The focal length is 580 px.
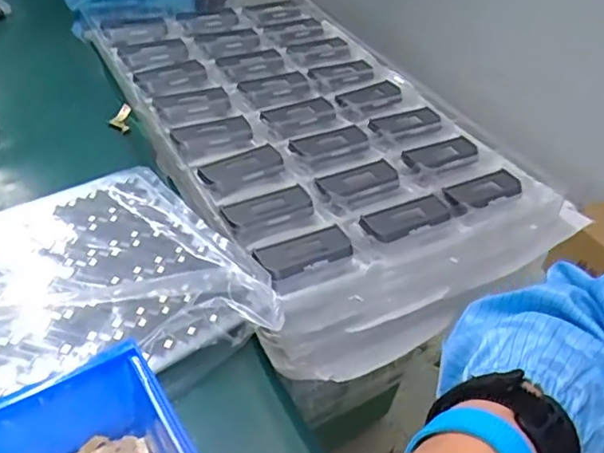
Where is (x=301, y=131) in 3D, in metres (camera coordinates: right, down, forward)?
(-0.001, -0.096, 0.592)

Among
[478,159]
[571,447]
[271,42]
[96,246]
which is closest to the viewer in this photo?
[571,447]

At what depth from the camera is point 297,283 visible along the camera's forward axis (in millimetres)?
423

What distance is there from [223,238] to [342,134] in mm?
195

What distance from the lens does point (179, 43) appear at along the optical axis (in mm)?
675

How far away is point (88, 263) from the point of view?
0.404 m

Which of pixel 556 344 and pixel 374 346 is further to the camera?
pixel 374 346

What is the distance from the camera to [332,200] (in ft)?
1.596

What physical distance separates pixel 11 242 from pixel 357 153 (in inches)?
11.98

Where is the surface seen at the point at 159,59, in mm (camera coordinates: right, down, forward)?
(-160, -187, 659)

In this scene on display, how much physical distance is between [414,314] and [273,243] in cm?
12.9

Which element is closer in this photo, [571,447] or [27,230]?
[571,447]

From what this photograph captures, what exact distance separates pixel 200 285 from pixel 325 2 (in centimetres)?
178.8

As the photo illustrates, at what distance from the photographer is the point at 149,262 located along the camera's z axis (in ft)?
1.341

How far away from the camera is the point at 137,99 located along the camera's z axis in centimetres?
58.1

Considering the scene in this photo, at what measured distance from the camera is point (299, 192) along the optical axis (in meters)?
0.500

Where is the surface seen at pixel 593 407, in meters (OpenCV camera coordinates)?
(0.132, 0.082, 0.262)

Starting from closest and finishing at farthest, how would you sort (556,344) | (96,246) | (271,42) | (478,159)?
(556,344), (96,246), (478,159), (271,42)

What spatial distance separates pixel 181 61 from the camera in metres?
0.672

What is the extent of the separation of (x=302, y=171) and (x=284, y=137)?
2.57 inches

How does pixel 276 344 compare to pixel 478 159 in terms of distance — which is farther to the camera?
pixel 478 159

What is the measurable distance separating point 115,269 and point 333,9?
5.863 feet

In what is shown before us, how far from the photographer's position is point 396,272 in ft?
1.488
